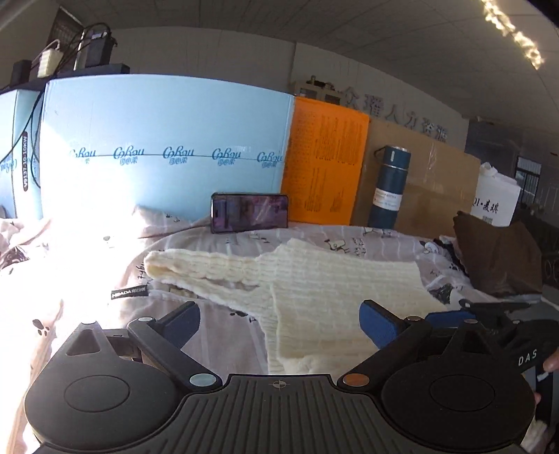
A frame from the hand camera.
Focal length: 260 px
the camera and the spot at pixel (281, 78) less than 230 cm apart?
No

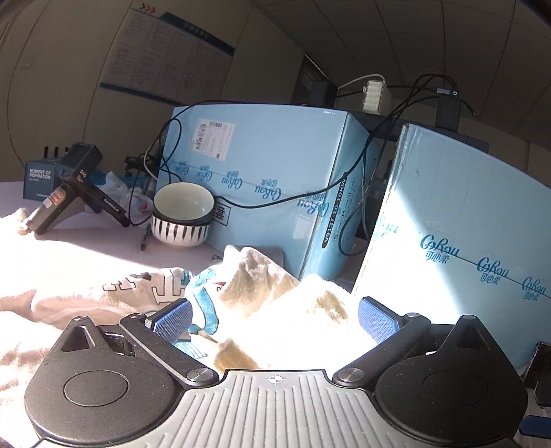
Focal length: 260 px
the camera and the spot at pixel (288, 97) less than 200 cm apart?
No

